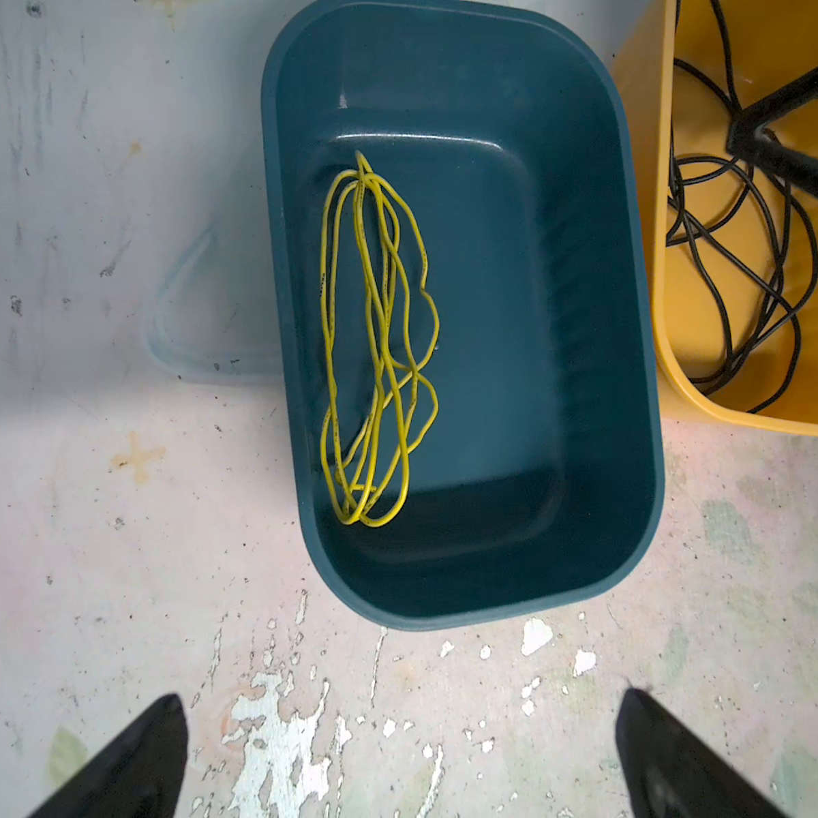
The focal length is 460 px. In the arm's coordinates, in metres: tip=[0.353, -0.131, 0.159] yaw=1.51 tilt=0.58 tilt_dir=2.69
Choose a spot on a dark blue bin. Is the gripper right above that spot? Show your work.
Dark blue bin: at (472, 97)
Where the gripper would land: (341, 604)
Error right in the image ~ 0.074 m
Error up in the image ~ 0.234 m
Image right, in the arm's axes = (cos(yaw), sin(yaw)) = (cos(1.51), sin(1.51)) = (0.061, 0.998)
Image up, in the arm's axes = (-sin(yaw), cos(yaw)) = (-0.998, 0.061)
Move = error right * image right + error up * image up = 0.074 * (0.061, 0.998) + 0.234 * (-0.998, 0.061) = (-0.229, 0.088) m
Goal = tip + move = (0.353, -0.131) + (-0.229, 0.088) = (0.124, -0.043) m
Distance to move = sqrt((-0.229)**2 + 0.088**2) = 0.245 m
Lined up (within 0.02 m)? 0.245 >= 0.02, so no
